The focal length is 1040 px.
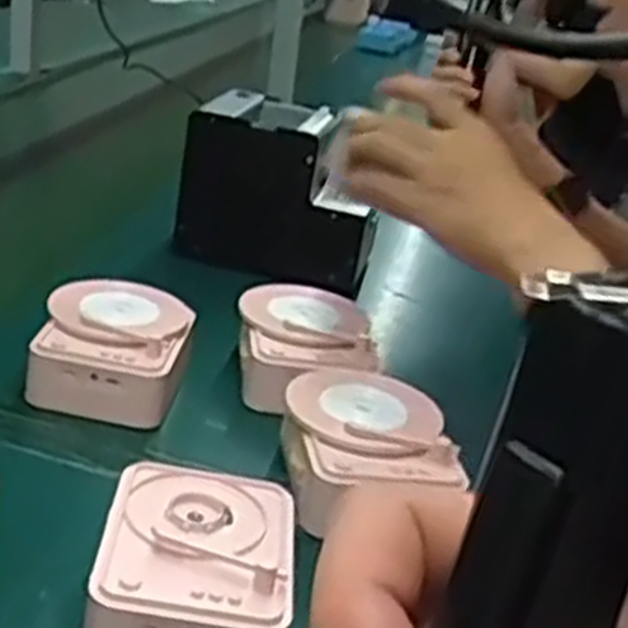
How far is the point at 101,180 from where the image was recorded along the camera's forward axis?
1.706 m

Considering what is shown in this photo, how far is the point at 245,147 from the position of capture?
0.963 meters

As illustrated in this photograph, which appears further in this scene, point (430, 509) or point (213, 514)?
point (213, 514)

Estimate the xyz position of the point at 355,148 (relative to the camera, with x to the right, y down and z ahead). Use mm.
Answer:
(27, -108, 685)

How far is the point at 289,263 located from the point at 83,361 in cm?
36.0

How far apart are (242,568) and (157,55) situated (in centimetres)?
201.0

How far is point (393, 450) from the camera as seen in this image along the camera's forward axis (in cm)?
64.0

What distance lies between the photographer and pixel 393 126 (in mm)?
668

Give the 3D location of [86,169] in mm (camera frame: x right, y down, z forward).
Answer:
(-371, -236, 1684)

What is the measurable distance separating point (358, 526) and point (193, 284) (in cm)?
86.8

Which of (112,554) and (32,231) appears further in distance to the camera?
(32,231)

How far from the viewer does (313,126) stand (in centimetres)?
104.5

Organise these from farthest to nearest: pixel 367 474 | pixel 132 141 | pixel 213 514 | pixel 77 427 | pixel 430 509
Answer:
pixel 132 141 → pixel 77 427 → pixel 367 474 → pixel 213 514 → pixel 430 509

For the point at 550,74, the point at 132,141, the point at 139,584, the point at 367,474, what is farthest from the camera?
the point at 550,74

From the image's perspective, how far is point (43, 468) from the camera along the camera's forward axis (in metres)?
0.634

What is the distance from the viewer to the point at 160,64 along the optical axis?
2.430m

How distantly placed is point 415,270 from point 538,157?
0.156m

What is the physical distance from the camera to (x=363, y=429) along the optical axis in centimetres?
64.8

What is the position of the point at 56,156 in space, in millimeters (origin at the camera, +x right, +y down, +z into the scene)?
(-412, -253, 1645)

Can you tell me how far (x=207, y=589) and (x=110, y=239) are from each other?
4.387 ft

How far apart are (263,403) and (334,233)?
11.23 inches

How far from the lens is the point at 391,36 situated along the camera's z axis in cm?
257.6

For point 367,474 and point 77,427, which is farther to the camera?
point 77,427
